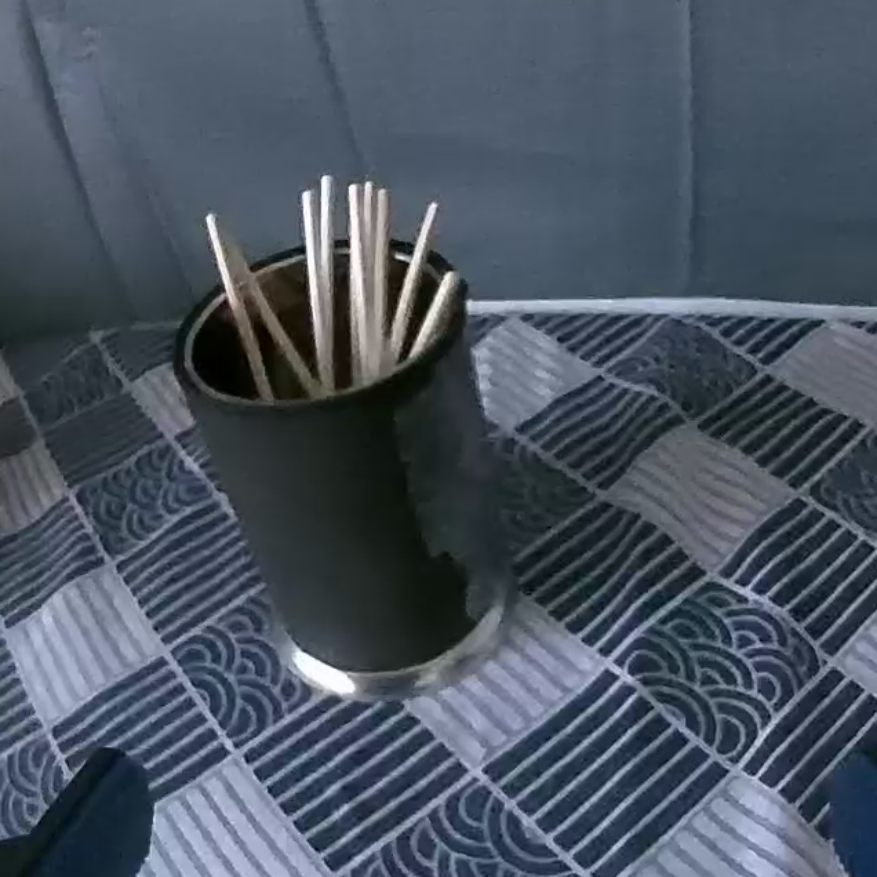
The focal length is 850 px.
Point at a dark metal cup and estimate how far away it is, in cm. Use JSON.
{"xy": [363, 499], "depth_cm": 29.8}
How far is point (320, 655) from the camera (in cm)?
37.4
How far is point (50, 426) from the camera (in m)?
0.54
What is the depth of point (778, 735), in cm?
33.7
